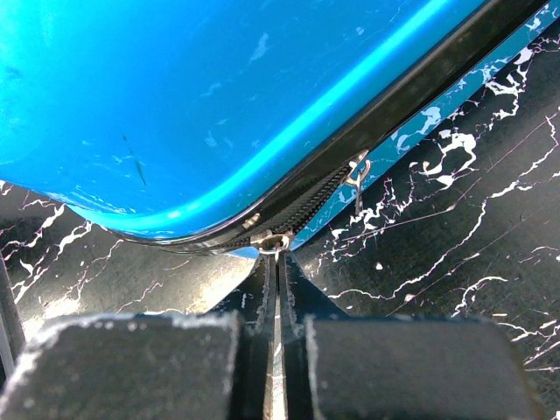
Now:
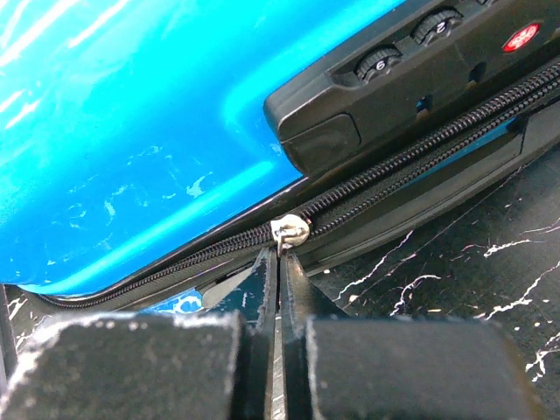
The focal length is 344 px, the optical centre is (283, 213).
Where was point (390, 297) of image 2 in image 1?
[451, 298]
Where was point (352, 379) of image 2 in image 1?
on the gripper
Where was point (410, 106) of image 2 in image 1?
out of view
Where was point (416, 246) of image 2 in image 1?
[480, 244]
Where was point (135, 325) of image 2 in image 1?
on the gripper
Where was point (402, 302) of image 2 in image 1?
[463, 304]
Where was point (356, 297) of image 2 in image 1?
[412, 296]
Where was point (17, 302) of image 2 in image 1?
[22, 284]
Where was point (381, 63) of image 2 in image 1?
out of view
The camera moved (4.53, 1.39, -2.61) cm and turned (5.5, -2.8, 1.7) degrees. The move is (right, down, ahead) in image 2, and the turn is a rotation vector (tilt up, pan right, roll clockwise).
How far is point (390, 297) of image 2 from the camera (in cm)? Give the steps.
In image 1: (451, 298)
Lens distortion: small
With the camera's turn undone = (451, 298) rotated by (-5.5, 2.8, -1.7) degrees = (481, 331)
Disparity in x = 481 − 390 = 91 px
Pixels from centre = 481 − 283 = 198 px
Depth = (focal length × move right − pixels from centre × move ahead) / disparity = (344 × 4.53 − 198 × (-2.61)) / 91 = (1558.32 − (-516.78)) / 91 = 2075.1 / 91 = 22.8 cm
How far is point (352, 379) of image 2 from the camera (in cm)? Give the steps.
In image 1: it moves with the camera, so can't triangulate
Estimated depth ≈ 3.3 cm
